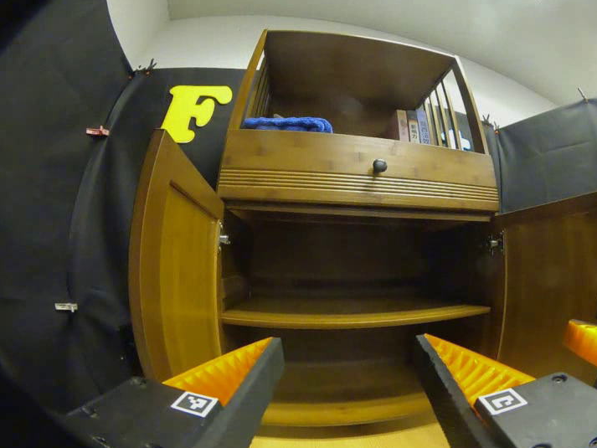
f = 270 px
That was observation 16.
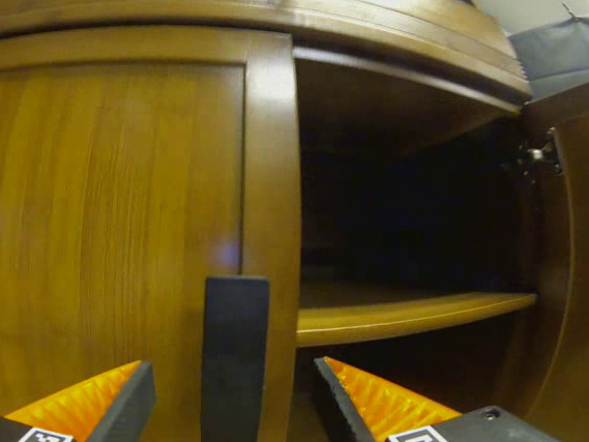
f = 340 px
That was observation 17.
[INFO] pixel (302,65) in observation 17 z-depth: 234 mm
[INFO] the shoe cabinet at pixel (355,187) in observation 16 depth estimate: 464 mm
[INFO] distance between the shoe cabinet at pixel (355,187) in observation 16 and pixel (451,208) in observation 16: 200 mm
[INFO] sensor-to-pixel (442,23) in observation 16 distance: 1380 mm
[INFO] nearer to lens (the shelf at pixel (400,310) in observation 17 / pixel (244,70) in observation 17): pixel (244,70) in observation 17
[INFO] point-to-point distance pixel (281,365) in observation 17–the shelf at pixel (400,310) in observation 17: 117 mm
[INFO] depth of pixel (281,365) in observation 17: 185 mm
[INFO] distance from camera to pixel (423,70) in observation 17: 252 mm
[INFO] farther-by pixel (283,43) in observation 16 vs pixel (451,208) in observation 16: 196 mm
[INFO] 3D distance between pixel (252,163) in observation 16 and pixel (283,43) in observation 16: 539 mm
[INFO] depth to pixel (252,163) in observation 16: 473 mm
